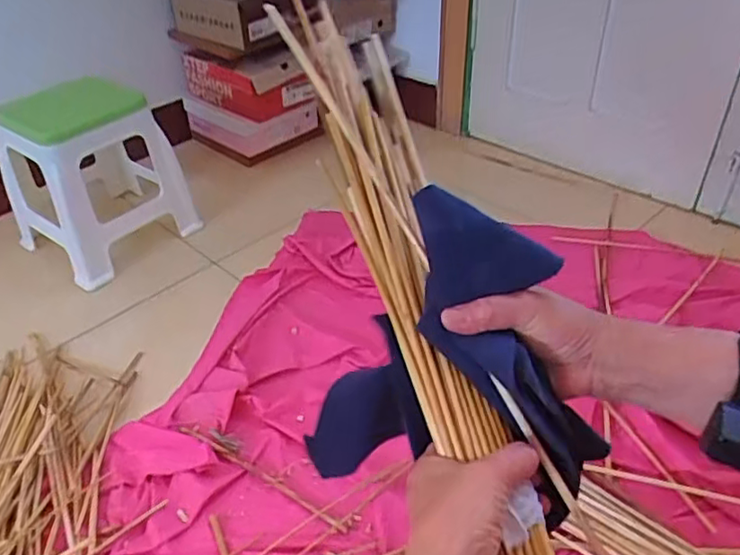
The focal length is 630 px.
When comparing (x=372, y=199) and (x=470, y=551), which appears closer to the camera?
(x=470, y=551)

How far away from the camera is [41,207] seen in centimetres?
136.0

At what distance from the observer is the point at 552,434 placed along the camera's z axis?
1.296ft

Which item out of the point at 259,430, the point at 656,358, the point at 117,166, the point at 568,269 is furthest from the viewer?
the point at 117,166

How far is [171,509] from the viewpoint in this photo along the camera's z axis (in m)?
0.856

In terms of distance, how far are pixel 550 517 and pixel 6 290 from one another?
128.0cm

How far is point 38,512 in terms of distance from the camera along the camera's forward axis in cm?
86.2

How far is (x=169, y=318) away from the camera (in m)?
1.202

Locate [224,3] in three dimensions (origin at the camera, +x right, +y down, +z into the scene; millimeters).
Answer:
(-318, -601, 1361)

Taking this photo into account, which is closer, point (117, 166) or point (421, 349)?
point (421, 349)

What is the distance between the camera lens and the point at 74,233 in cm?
122.9

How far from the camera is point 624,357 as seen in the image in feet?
1.351

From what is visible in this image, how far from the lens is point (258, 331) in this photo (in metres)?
1.084

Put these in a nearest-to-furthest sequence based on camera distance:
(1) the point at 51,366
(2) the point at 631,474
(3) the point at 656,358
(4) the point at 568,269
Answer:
(3) the point at 656,358 < (2) the point at 631,474 < (1) the point at 51,366 < (4) the point at 568,269

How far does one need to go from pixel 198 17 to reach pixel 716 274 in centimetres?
124.8

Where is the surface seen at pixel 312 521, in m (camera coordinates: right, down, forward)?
(-0.079, 0.329, 0.844)

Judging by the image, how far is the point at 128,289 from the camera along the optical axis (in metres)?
1.293

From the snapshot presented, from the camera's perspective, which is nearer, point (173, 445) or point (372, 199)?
point (372, 199)

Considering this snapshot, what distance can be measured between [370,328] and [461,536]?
763mm

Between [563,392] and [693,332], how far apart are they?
89 millimetres

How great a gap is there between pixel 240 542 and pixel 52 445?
0.326m

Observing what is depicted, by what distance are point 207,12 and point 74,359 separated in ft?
2.802

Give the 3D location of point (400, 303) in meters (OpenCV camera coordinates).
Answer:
(0.020, 0.018, 0.423)
